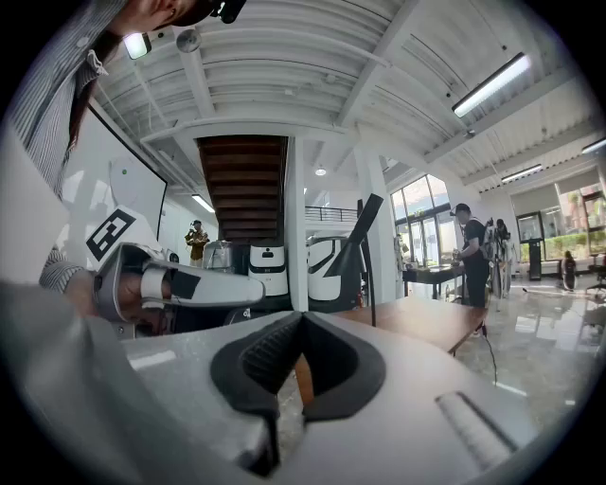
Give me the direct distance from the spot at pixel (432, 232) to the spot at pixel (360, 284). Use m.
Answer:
6.47
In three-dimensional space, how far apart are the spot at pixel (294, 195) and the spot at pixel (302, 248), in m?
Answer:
0.63
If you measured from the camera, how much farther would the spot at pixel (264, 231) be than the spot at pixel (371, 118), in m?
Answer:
1.67
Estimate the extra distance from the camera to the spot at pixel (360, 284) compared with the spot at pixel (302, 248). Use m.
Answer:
0.29
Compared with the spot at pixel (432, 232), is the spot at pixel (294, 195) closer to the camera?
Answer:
yes
